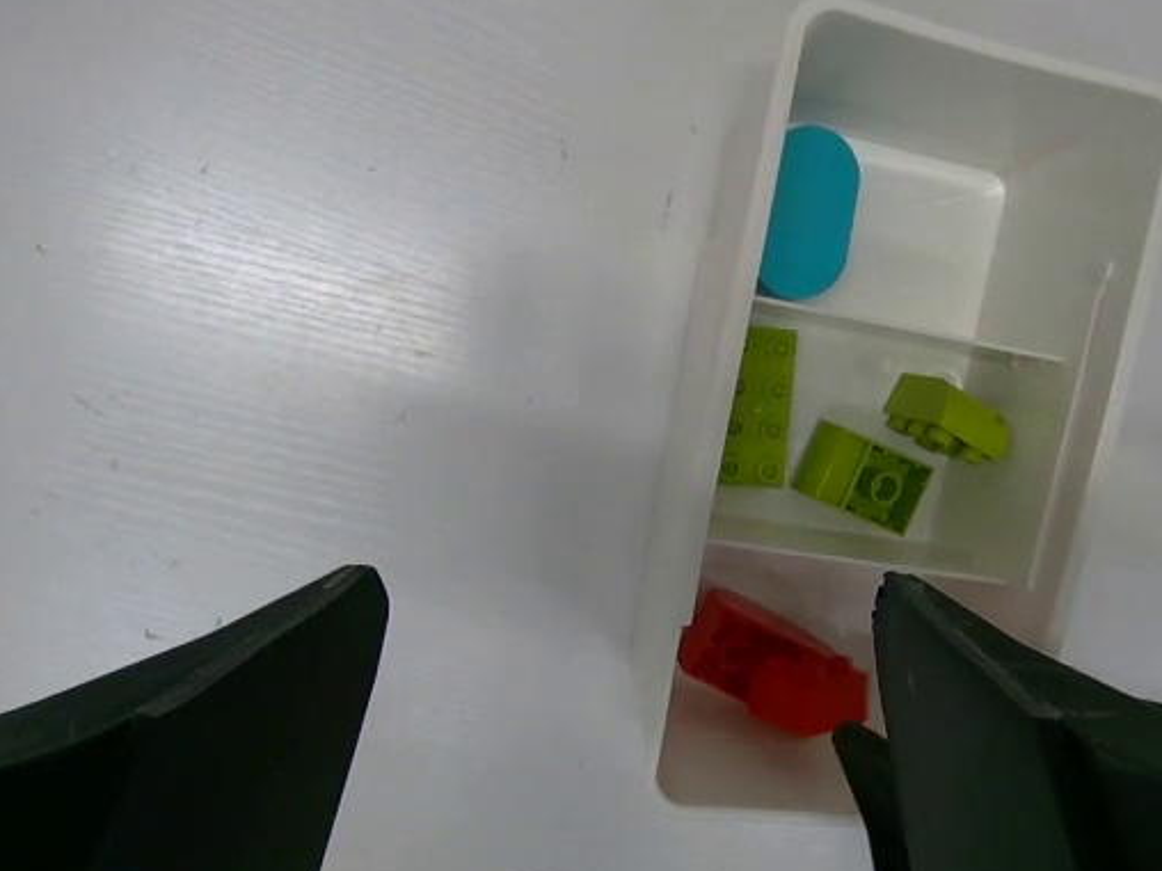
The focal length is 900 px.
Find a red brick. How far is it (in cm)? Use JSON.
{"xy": [771, 661], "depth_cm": 34.2}
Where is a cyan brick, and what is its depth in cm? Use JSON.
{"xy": [810, 209], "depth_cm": 33.5}
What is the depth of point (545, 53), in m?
0.341
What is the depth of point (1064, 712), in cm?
8.6
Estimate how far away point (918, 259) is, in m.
0.382
